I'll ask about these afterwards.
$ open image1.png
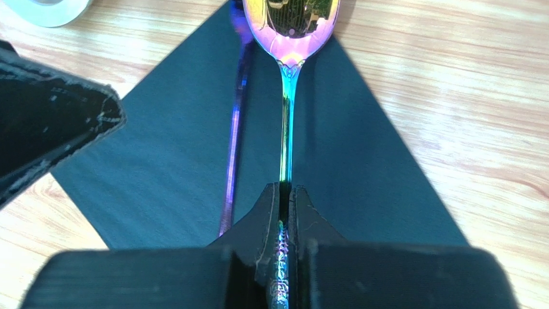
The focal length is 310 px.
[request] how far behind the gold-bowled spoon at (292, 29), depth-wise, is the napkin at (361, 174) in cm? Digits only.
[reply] 2.8
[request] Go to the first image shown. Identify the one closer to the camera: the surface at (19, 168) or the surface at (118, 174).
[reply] surface at (19, 168)
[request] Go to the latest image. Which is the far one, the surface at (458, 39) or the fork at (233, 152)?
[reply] fork at (233, 152)
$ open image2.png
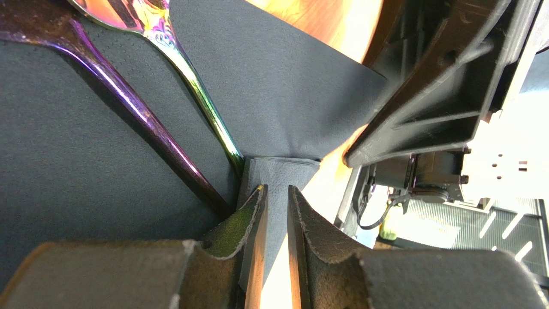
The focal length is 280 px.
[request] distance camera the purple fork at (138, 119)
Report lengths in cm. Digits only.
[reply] 8.0
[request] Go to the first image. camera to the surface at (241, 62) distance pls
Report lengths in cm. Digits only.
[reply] 16.4
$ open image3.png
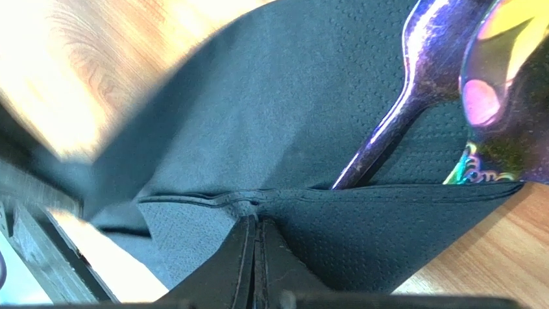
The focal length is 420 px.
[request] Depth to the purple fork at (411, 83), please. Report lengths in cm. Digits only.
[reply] 9.7
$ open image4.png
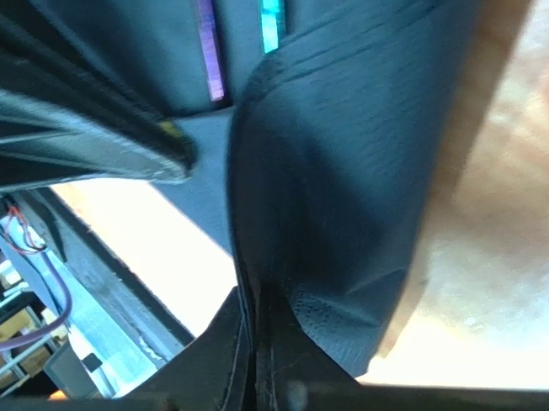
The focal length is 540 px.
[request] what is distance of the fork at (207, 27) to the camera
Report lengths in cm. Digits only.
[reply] 13.1
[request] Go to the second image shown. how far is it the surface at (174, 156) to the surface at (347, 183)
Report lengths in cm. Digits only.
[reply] 32.1
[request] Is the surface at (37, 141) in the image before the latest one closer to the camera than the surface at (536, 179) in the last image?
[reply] Nope
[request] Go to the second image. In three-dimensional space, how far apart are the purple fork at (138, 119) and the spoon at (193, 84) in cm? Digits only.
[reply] 2.4
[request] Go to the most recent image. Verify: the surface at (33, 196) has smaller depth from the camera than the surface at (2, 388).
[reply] Yep
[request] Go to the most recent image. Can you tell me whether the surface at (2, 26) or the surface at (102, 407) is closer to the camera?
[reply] surface at (102, 407)
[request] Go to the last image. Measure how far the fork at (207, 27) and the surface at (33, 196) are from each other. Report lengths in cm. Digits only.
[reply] 37.0
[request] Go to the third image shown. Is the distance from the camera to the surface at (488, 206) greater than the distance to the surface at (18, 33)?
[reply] Nope
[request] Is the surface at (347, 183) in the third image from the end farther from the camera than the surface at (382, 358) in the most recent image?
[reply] Yep
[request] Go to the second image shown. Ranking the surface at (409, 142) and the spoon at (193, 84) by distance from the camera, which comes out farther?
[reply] surface at (409, 142)
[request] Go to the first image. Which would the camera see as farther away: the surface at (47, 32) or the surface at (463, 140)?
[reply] surface at (47, 32)
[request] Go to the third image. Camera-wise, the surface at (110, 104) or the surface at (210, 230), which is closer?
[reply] surface at (210, 230)
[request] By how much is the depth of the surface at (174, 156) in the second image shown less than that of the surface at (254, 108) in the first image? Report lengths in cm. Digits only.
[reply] 7.4
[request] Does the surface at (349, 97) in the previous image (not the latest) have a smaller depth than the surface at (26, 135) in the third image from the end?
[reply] Nope
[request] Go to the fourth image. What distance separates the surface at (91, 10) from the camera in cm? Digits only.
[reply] 17.2
